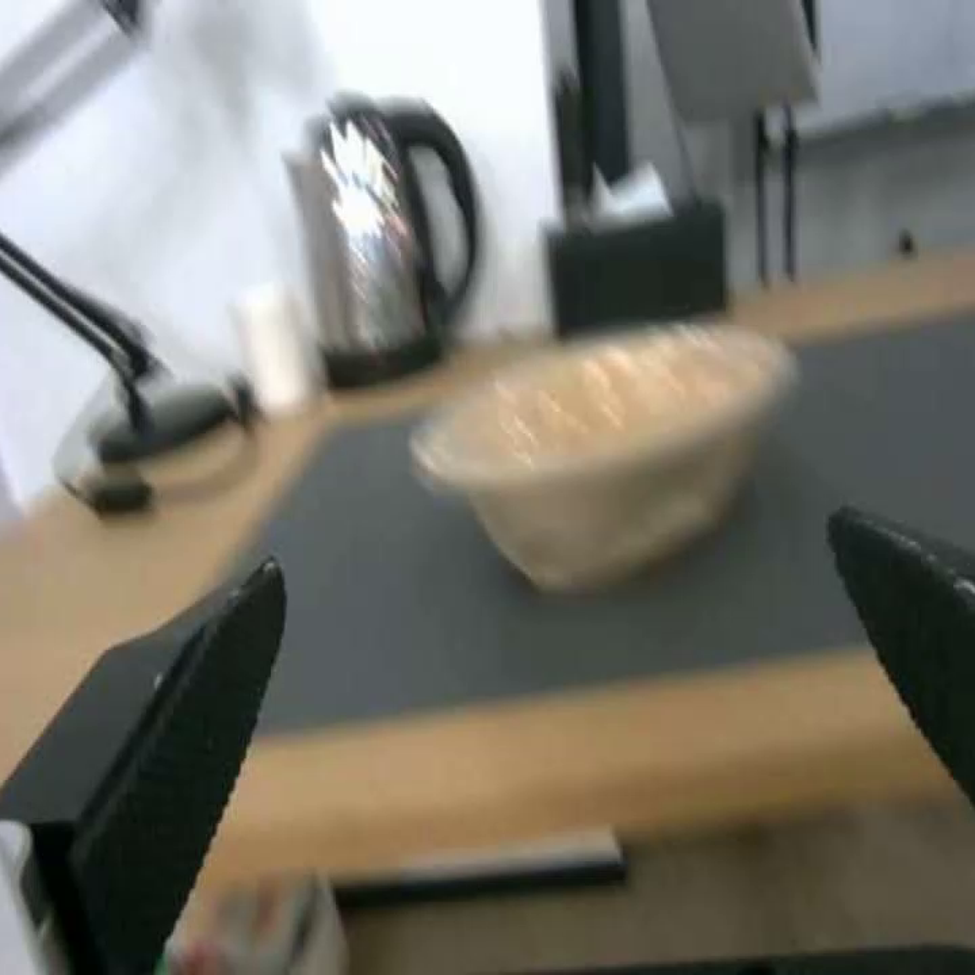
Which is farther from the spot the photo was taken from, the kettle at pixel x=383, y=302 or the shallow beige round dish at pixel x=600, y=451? kettle
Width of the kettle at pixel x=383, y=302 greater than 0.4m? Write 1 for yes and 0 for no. 0
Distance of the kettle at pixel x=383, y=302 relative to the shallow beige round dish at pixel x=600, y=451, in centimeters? 49.0
